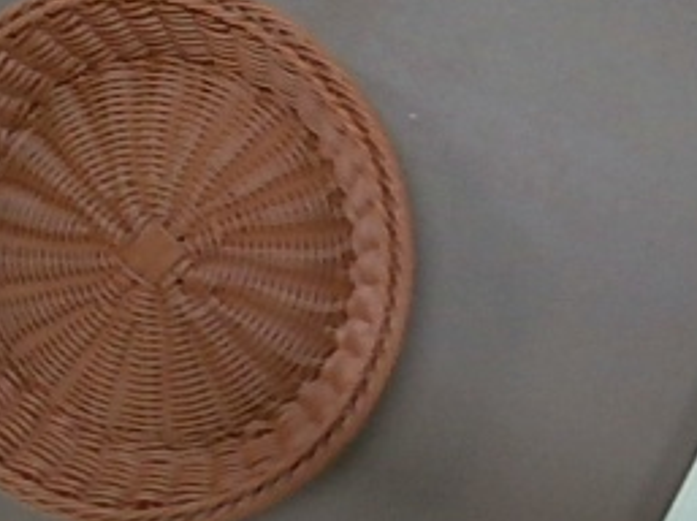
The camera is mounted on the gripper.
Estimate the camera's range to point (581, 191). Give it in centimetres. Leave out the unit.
57.3
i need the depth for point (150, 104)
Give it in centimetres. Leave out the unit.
59.1
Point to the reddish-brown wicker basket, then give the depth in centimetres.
(145, 253), 59.2 cm
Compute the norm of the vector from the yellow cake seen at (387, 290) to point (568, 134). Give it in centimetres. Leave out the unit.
no yellow cake in this image
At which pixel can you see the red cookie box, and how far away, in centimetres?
no red cookie box visible
